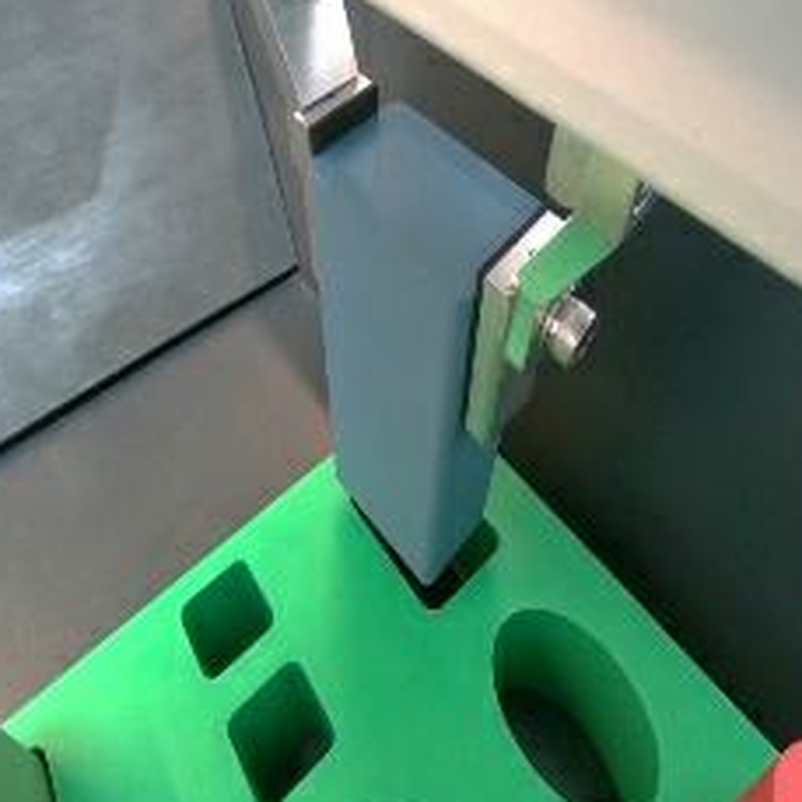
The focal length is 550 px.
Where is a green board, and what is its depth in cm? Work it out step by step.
Pixel: (285, 709)
Edge pixels: (71, 670), (698, 670)
Size in pixels = 698 − 71 = 627 px
Real size ≈ 20.7 cm
Distance from the camera = focal length × real size ÷ size in pixels = 550 × 20.7 ÷ 627 = 18.2 cm
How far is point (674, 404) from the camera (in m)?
0.181
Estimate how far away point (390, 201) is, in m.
0.123
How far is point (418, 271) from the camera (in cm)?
11.6
